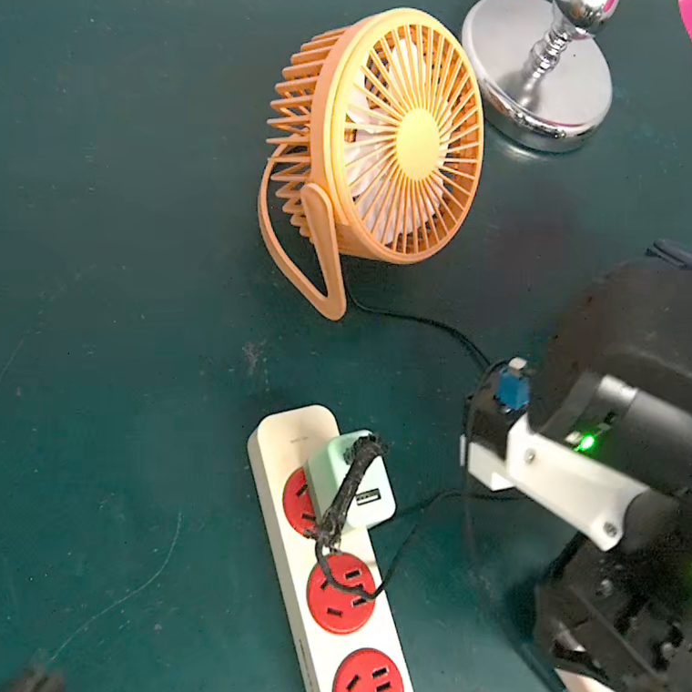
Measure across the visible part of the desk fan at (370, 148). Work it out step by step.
Actual size ≈ 15.8 cm
Edge pixels: (260, 223), (475, 78)
Apparent size = √((475 − 260)² + (223 − 78)²) = 259 px
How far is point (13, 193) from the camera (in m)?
0.357
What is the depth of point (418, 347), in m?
0.405
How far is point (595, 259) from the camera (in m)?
0.483
